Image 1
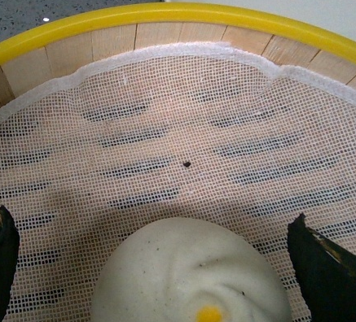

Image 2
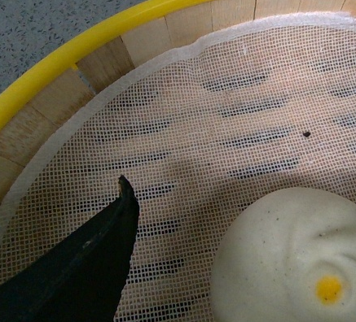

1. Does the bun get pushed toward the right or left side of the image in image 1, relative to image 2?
left
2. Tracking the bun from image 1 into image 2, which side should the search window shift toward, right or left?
right
